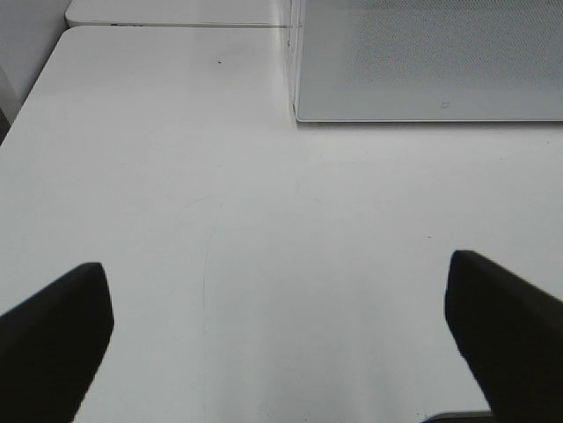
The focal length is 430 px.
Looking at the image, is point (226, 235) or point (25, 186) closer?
point (226, 235)

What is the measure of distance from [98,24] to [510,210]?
655mm

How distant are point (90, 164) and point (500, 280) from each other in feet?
1.570

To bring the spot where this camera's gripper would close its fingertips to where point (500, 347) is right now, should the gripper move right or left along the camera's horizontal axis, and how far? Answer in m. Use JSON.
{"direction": "right", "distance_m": 0.049}

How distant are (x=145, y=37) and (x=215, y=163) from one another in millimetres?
304

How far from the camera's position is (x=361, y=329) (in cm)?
37.1

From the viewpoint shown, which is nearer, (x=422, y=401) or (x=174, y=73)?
(x=422, y=401)

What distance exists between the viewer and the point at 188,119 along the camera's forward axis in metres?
0.551

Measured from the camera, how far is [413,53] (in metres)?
0.470

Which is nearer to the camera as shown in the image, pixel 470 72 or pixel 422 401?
pixel 422 401

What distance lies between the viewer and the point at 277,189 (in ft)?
1.557

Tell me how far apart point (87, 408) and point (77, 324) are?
275 mm

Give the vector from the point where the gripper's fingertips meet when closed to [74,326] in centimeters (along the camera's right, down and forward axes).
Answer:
(-4.8, -0.1, -1.9)

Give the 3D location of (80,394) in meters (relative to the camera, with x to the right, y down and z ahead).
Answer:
(-0.048, 0.048, 0.105)

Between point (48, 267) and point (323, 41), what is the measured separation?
0.344 meters

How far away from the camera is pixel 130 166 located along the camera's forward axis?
0.494m

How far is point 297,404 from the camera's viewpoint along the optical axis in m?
0.331

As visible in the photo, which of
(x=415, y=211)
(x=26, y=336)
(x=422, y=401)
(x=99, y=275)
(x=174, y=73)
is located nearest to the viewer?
(x=26, y=336)

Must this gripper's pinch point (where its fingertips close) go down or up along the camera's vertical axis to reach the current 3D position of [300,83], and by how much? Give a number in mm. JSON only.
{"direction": "up", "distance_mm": 154}

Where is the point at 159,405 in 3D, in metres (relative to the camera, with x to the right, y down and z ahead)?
(-0.090, 0.160, 0.328)

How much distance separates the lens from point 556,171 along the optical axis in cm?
49.9

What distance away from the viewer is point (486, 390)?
0.344ft

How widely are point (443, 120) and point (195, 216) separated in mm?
325

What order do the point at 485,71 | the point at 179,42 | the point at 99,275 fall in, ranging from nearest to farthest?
the point at 99,275
the point at 485,71
the point at 179,42

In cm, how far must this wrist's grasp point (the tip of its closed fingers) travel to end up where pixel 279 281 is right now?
28.3

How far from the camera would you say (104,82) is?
599 mm

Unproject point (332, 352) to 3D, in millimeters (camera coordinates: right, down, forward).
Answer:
(43, 131, 358)
